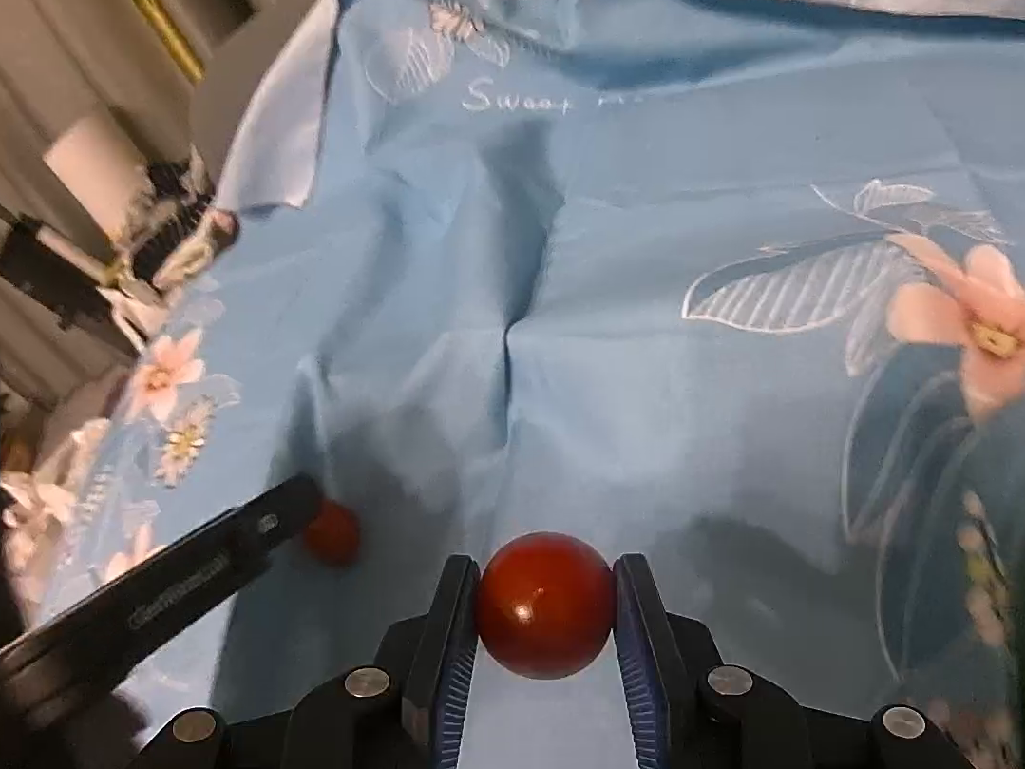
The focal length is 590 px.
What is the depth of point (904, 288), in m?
0.182
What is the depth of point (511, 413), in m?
0.253
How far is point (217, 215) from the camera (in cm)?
58.5
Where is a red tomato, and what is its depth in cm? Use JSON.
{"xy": [545, 607], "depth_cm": 10.4}
